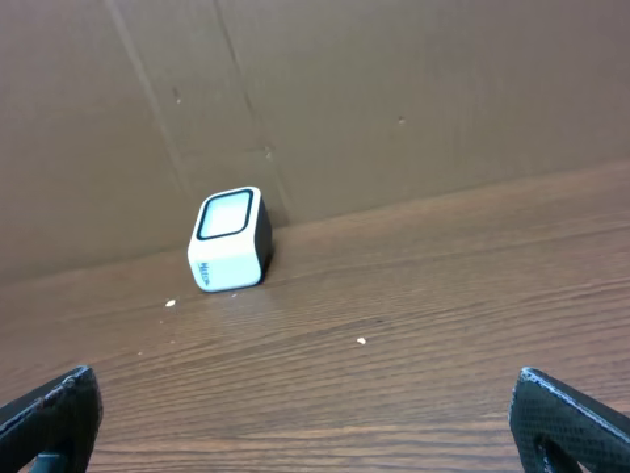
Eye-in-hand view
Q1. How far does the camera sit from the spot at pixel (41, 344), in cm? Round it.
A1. 54 centimetres

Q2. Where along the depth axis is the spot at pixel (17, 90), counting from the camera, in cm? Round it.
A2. 62 centimetres

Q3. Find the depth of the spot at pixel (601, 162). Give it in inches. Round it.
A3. 22 inches

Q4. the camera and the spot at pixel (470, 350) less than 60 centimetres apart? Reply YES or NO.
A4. YES

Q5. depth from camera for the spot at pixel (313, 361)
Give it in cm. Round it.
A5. 38 centimetres

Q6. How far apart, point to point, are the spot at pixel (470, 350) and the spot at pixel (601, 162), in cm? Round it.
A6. 39 centimetres

